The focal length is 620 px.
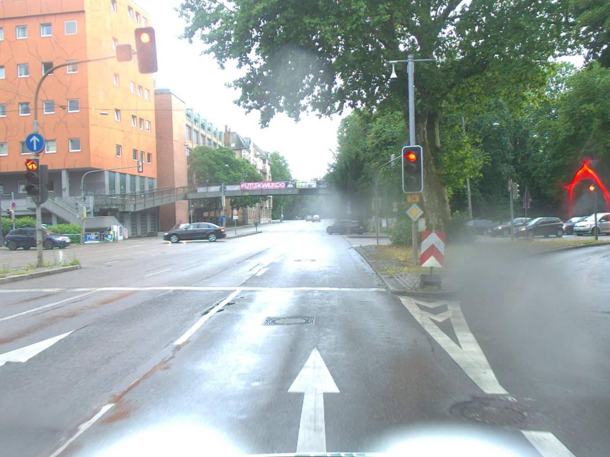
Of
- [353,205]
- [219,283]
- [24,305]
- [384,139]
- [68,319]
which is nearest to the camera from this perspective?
[68,319]

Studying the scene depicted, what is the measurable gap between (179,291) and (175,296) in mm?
296

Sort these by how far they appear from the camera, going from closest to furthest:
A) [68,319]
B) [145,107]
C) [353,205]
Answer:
[68,319] < [353,205] < [145,107]

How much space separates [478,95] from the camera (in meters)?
31.1

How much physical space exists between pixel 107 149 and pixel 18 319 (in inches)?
2446

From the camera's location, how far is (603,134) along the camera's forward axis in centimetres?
1475

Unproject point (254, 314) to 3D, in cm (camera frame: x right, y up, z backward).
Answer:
(-82, -132, -995)

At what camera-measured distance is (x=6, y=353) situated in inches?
284

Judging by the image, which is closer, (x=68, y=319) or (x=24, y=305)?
(x=68, y=319)

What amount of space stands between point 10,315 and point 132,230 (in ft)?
217

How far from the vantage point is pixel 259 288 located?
13717 millimetres

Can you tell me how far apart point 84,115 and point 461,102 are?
151 feet

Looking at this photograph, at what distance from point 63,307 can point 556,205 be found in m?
70.5

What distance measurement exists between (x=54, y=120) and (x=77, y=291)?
57.4 m

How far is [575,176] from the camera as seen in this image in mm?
64162

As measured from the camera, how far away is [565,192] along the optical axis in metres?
65.0

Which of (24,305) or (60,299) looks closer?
(24,305)

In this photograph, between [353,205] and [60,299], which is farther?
[353,205]

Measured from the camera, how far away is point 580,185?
63.6m

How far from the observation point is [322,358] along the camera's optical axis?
6858 mm

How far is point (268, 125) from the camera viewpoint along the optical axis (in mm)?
27955

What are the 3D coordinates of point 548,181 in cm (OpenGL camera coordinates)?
(2687, 492, -6769)

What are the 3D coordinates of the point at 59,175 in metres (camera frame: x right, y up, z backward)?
(-27.45, 5.63, -69.01)
